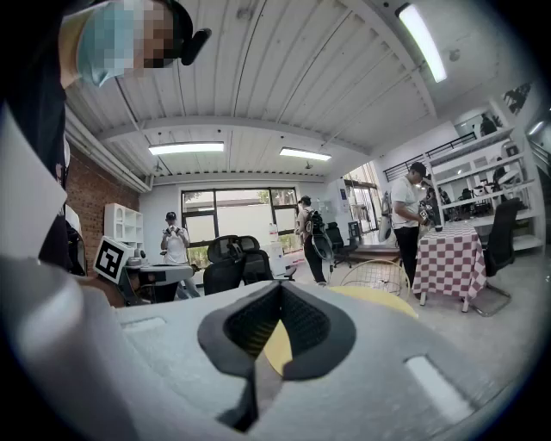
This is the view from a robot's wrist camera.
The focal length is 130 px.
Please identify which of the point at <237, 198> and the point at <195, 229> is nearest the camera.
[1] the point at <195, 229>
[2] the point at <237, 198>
[1]

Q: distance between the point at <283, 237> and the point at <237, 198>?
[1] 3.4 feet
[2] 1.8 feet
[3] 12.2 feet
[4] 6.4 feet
[4]

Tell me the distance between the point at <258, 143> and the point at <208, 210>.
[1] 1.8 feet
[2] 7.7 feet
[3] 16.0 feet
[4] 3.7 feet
[2]

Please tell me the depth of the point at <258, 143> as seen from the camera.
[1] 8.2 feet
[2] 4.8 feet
[1]

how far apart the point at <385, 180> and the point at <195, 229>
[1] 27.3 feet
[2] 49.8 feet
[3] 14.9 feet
[1]

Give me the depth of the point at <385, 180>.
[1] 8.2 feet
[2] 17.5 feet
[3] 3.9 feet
[2]

